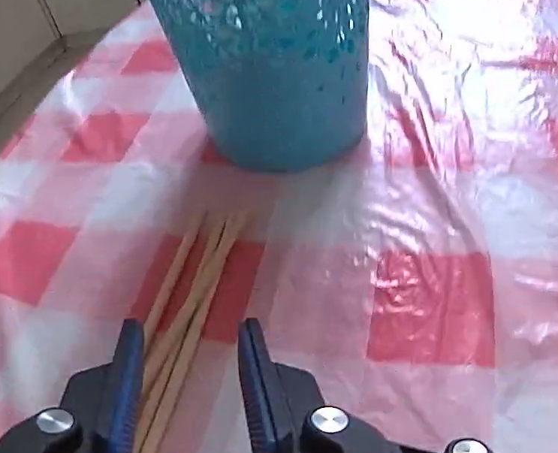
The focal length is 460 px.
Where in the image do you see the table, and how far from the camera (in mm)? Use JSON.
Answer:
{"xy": [529, 320], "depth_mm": 176}

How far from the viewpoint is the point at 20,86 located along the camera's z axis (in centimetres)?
130.7

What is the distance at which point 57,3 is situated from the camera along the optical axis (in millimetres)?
1318

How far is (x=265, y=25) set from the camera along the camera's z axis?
0.186 metres

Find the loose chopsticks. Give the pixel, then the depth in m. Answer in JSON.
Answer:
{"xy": [200, 297], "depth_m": 0.206}

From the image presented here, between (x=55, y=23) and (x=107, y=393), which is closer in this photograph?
(x=107, y=393)

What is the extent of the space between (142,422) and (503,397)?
0.468 ft

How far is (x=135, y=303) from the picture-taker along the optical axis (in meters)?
0.211

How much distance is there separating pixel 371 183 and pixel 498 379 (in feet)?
0.402

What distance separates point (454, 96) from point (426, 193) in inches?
3.72

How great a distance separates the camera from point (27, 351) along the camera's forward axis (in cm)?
19.6

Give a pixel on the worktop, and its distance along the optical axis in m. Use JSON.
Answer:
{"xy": [529, 245], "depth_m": 0.201}

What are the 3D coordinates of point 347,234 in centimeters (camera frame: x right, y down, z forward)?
(3.3, 0.4, 22.4)

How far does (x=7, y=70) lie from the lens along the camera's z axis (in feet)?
4.046

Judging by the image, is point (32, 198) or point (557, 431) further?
point (32, 198)

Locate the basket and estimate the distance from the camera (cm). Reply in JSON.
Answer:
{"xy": [266, 19], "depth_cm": 18.3}

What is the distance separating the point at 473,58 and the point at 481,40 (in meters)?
0.034

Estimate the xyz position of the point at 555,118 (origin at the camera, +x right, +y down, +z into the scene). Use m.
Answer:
(0.185, -0.068, 0.258)

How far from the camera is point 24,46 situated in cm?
128.3

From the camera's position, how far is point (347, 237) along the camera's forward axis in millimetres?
223

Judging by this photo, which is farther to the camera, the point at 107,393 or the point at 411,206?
the point at 411,206
